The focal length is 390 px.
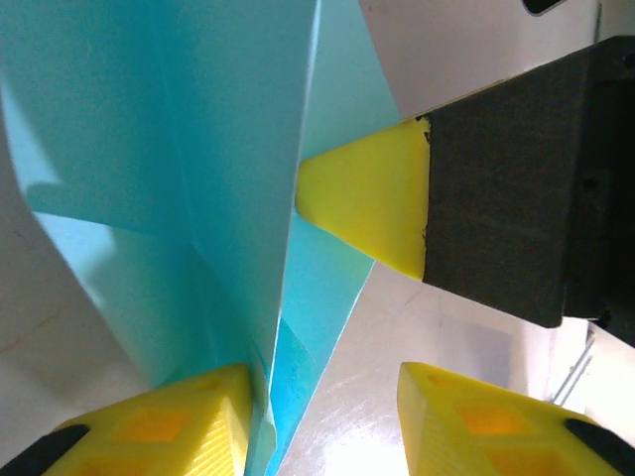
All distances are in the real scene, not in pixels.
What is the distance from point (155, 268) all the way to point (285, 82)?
0.191 feet

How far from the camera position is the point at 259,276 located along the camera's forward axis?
3.58 inches

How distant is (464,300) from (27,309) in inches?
8.86

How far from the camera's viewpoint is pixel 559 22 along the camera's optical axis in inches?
11.67

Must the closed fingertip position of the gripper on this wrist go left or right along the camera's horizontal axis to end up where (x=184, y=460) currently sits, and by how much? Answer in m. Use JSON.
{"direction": "left", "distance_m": 0.020}

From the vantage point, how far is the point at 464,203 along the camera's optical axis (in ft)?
0.27

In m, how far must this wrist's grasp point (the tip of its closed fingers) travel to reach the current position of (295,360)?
0.03

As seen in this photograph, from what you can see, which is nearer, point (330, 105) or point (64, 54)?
point (64, 54)

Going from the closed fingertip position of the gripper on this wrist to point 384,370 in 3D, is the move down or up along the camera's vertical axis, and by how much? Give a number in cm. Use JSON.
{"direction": "down", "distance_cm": 3.0}

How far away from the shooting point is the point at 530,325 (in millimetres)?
354

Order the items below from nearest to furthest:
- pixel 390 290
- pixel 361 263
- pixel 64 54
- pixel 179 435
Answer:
pixel 179 435
pixel 64 54
pixel 361 263
pixel 390 290

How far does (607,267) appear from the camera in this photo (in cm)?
9.0

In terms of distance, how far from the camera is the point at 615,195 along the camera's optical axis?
8.7cm

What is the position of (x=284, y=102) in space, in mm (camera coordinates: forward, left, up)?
(83, 7, 29)

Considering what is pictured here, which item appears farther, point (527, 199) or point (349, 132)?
point (349, 132)

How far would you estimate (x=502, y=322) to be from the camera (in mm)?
299

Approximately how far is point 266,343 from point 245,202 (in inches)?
1.30

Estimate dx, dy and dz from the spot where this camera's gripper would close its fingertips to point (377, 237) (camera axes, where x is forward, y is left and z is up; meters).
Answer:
(-0.006, -0.012, 0.035)

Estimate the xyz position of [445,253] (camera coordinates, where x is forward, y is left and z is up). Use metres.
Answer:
(0.084, -0.027, -0.003)

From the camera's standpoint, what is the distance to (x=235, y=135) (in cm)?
8.5

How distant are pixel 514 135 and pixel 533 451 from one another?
0.186 ft

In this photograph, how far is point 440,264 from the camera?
8.4 cm

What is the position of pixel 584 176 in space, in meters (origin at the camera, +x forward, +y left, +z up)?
(0.084, -0.058, 0.013)

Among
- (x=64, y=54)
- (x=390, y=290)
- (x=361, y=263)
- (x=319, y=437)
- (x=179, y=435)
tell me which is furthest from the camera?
(x=390, y=290)

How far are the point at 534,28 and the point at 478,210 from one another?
0.837 feet

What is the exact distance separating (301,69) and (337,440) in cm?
15.3

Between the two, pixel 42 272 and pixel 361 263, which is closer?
pixel 42 272
